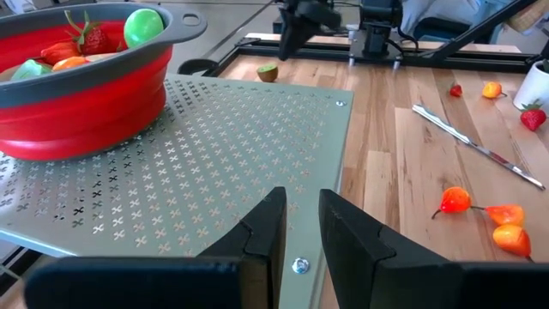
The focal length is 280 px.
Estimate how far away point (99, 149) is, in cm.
21.6
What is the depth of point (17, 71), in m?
0.217
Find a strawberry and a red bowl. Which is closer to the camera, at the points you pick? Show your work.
Strawberry: pixel (92, 41), depth ≈ 28.9 cm
Red bowl: pixel (75, 110), depth ≈ 17.7 cm
Comparison: 17.7 < 28.9
Closer: red bowl
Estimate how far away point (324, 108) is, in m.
0.264
